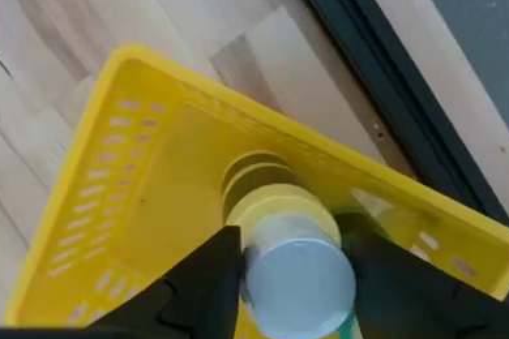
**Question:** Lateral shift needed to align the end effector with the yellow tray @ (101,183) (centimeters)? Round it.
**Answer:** 7cm left

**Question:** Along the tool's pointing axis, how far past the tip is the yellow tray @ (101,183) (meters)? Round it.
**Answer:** 0.05m

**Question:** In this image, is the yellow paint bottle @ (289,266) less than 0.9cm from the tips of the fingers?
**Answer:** nope

